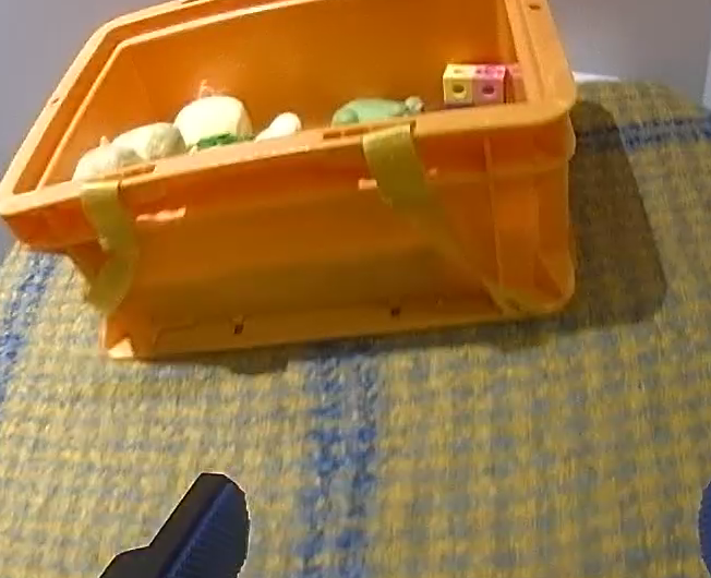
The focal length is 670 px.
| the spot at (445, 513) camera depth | 0.299 meters. |
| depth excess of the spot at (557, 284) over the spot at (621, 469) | 0.052 meters. |
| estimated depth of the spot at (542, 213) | 0.309 meters. |
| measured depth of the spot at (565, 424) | 0.313 meters. |
